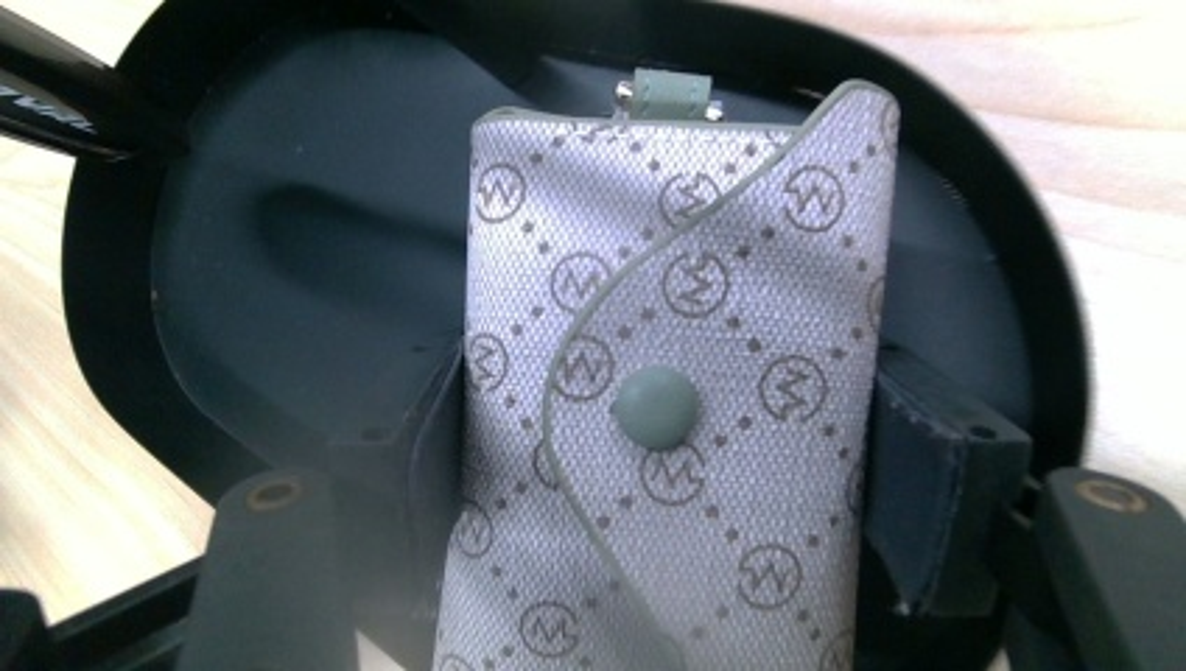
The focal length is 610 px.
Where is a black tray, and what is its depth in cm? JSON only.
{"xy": [197, 280], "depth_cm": 22.1}
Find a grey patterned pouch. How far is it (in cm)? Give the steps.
Location: (672, 406)
Edge pixels: (468, 362), (869, 392)
Apparent size = √((869 − 468)² + (392 − 362)²) = 402 px
Physical size ≈ 5.5 cm
Depth = focal length × physical size / apparent size = 610 × 5.5 / 402 = 8.3 cm
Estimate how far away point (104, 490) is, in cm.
23.2
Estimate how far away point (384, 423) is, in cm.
7.1
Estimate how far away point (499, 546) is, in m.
0.09
